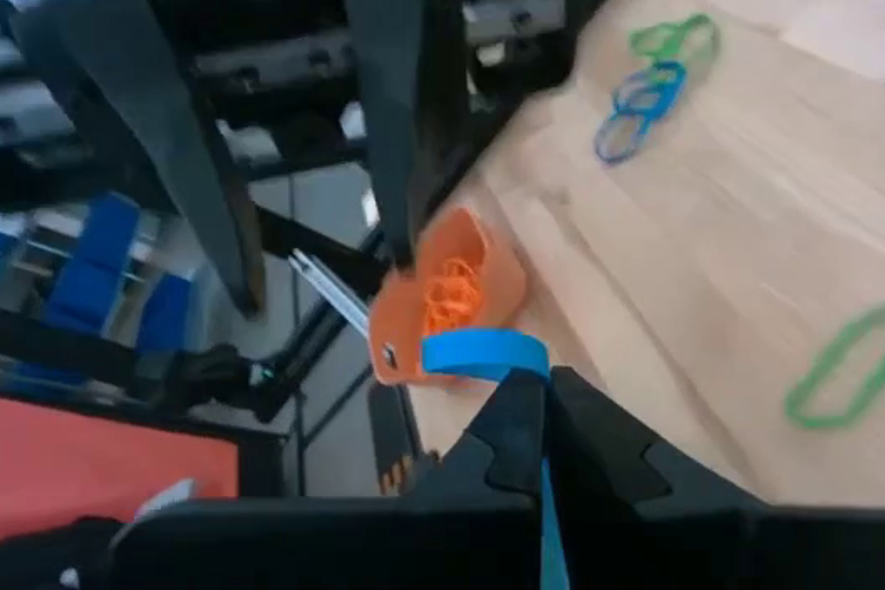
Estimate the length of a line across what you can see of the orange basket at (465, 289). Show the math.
Physical size ~ 15.9 cm
Edges: (379, 379), (499, 239)
Size in pixels = sqrt((499 - 379)**2 + (379 - 239)**2) = 184 px
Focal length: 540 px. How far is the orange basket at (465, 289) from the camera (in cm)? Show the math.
Distance from the camera = focal length * physical size / size in pixels = 540 * 15.9 / 184 = 46.7 cm
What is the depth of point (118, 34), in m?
0.118
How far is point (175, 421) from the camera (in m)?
2.355
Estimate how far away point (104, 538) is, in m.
1.202
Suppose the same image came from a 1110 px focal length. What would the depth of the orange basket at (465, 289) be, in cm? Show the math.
Distance from the camera = focal length * physical size / size in pixels = 1110 * 15.9 / 184 = 95.9 cm
